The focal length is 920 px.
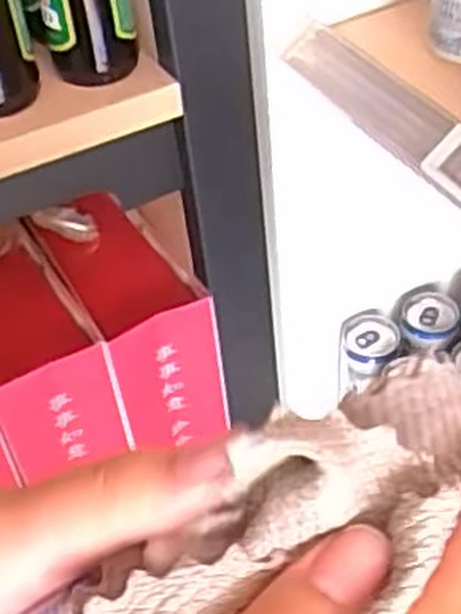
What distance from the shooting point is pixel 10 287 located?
2.896 ft

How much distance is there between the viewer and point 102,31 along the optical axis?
2.101ft

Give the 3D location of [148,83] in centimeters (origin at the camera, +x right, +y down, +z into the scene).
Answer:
(-5.5, -15.1, 64.6)

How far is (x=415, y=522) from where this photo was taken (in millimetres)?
178

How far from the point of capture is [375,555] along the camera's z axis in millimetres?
180

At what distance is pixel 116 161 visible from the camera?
26.39 inches

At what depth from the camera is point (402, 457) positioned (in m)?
0.189

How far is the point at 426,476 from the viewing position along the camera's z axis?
189 millimetres

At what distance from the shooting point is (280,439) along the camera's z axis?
0.593 feet

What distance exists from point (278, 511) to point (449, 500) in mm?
34

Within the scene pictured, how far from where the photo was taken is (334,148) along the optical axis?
3.311 feet

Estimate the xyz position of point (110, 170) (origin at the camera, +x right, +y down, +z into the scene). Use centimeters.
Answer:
(-8.6, -9.7, 67.8)

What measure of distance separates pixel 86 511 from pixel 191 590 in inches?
1.17

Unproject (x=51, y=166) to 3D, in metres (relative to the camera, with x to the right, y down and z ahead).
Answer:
(-0.120, -0.093, 0.636)
